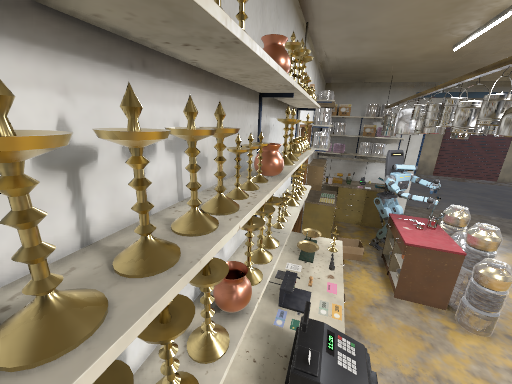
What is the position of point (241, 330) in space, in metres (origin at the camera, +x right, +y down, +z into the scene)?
(-0.046, 0.439, 0.723)

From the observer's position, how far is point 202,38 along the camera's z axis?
42.7 centimetres

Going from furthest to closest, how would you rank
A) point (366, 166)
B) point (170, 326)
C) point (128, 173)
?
1. point (366, 166)
2. point (128, 173)
3. point (170, 326)

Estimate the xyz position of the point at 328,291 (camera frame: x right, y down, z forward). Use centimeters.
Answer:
(57.3, 78.7, 180.6)

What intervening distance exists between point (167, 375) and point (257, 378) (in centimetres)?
91.9

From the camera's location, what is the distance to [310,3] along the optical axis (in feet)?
5.79

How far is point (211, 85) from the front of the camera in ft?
2.47

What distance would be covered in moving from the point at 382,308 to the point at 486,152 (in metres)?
11.52

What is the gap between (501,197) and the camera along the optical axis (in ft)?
25.15

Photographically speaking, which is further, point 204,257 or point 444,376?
point 444,376

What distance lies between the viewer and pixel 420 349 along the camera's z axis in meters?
2.29

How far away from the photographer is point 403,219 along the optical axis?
134.51 inches

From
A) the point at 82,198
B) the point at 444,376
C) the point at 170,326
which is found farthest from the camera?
the point at 444,376

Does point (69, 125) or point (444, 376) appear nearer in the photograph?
point (69, 125)

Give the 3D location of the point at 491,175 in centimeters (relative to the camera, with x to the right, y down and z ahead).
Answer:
(1039.5, -72.8, 1008.0)

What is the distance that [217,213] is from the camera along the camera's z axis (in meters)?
0.58

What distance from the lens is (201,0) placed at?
30.6 centimetres

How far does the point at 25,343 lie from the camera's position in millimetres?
224

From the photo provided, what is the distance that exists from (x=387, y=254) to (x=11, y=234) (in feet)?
14.49

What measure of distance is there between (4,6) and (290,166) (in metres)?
1.12

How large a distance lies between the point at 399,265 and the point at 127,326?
3.52 metres

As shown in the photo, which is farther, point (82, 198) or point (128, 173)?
point (128, 173)

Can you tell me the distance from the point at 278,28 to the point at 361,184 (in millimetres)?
4434
